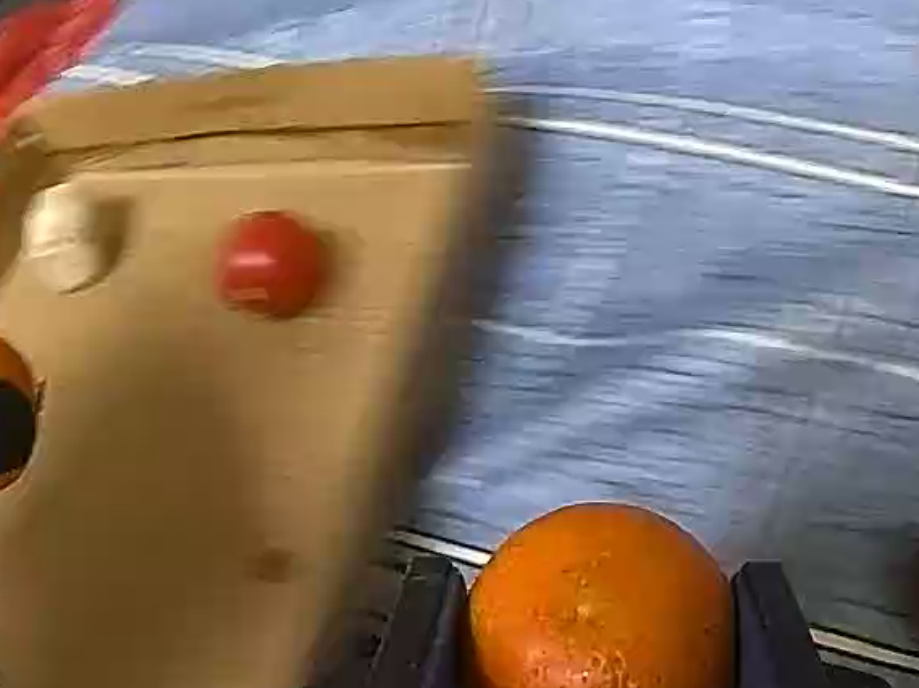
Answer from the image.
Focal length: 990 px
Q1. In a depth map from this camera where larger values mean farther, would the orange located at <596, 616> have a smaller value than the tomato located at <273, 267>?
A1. Yes.

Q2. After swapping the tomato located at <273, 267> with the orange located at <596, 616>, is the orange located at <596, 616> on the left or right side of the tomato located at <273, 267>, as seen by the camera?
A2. Left.

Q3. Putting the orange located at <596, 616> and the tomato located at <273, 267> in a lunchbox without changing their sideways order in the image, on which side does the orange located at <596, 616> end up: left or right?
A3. Right.

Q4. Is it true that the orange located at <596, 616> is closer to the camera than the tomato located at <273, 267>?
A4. Yes.

